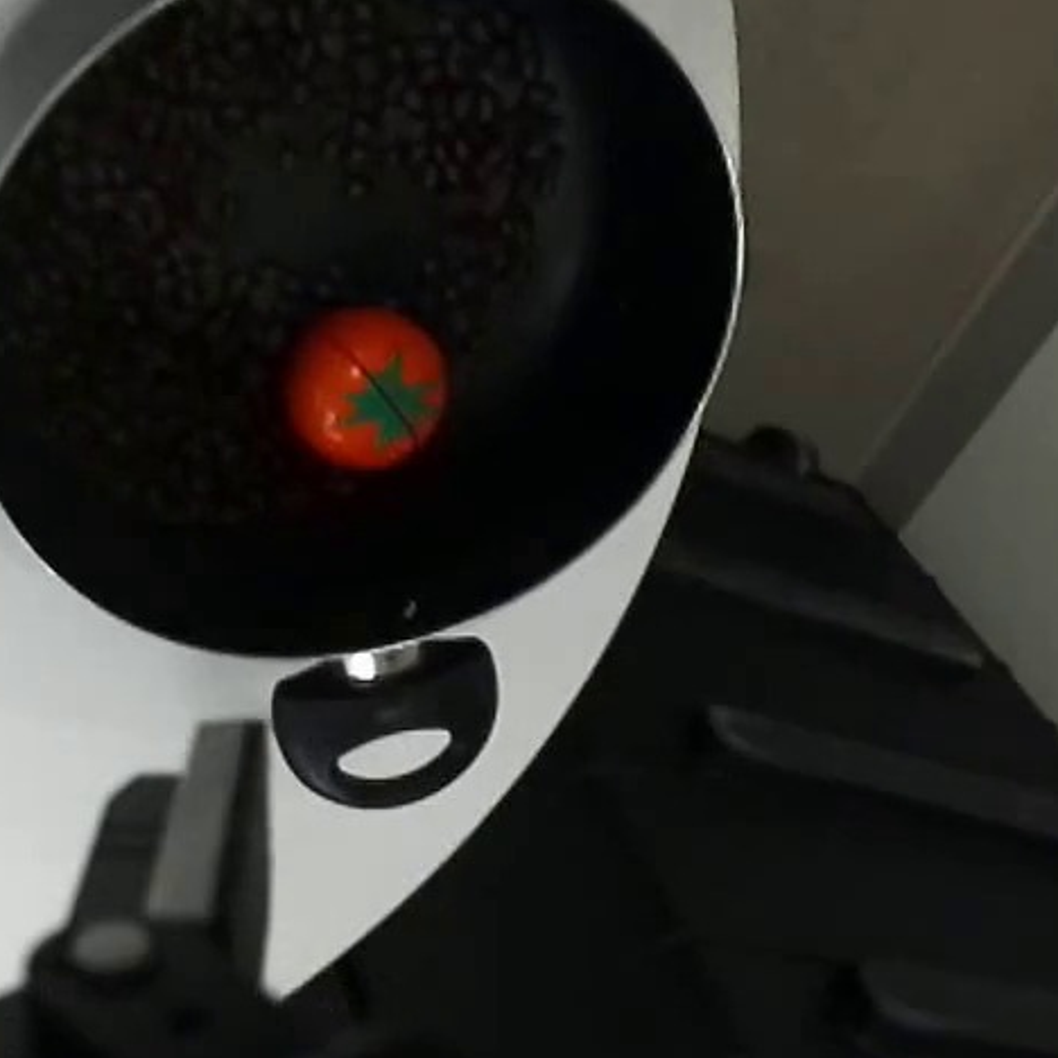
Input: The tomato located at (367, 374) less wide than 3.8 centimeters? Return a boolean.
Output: false
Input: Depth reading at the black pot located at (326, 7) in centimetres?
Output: The black pot located at (326, 7) sits about 54 centimeters away.
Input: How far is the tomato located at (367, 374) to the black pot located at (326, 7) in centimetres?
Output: Close to 12 centimeters.
